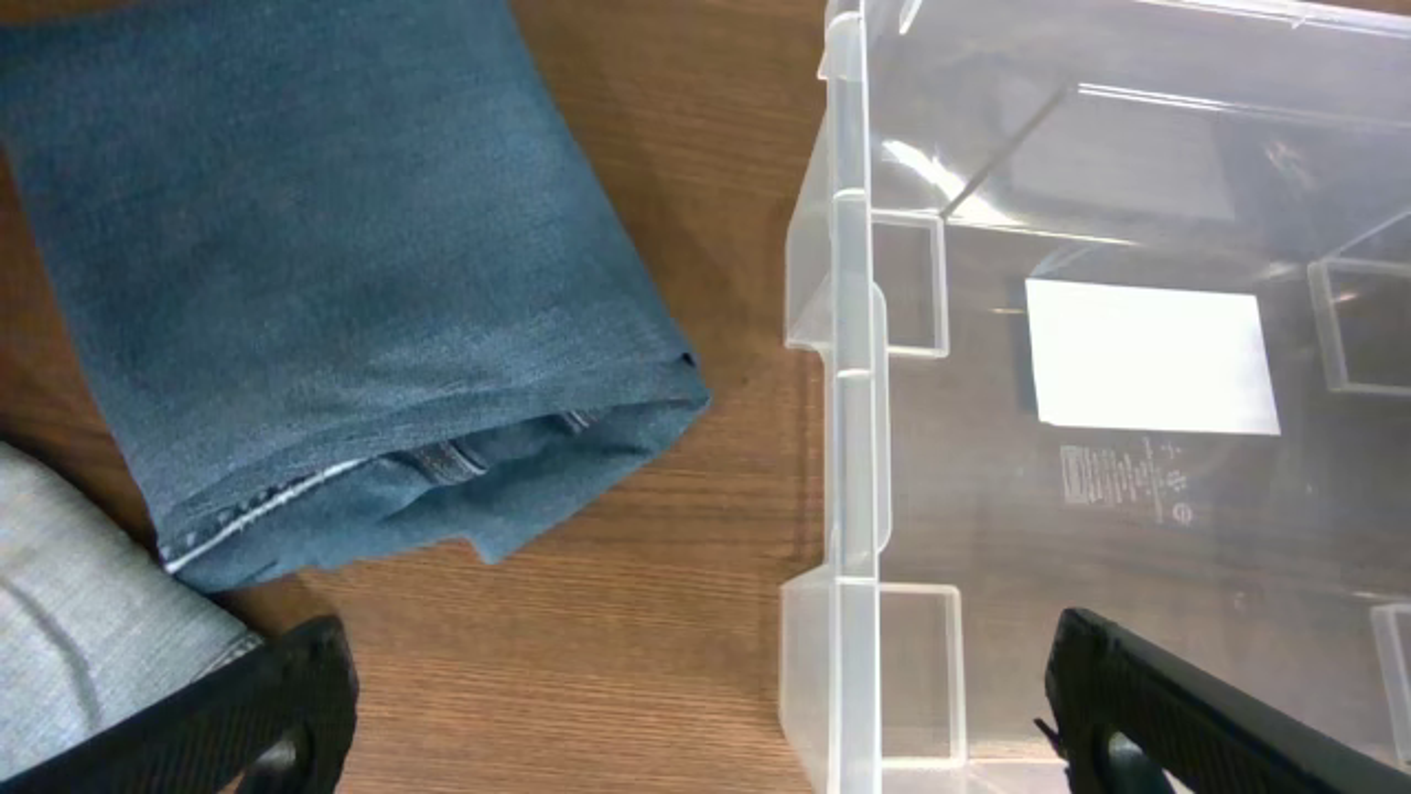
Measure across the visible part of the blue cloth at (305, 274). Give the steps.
True span ≈ 18.3 cm
Edge pixels: (81, 356), (589, 171)
Apparent span = sqrt((589 - 81)^2 + (356 - 171)^2) = 541 px
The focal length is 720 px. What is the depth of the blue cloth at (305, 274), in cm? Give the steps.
Distance from the camera = focal length * true span / apparent span = 720 * 18.3 / 541 = 24.4 cm
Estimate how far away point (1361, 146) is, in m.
0.284
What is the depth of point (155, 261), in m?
0.240
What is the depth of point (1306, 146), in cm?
28.6
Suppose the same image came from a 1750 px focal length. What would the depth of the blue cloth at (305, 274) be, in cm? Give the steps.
Distance from the camera = focal length * true span / apparent span = 1750 * 18.3 / 541 = 59.2 cm
